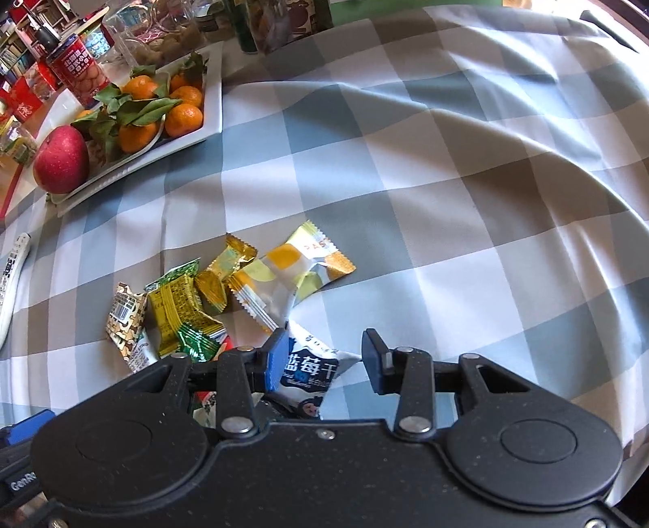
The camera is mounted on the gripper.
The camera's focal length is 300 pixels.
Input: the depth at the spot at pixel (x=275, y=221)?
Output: Looks like 23 cm.
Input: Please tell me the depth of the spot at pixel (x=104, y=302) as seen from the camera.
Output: It's 23 cm away.
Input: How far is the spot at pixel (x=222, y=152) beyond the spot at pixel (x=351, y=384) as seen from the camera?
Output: The spot at pixel (x=222, y=152) is farther by 8 cm.
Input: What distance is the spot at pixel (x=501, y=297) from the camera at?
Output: Estimated at 19 cm.
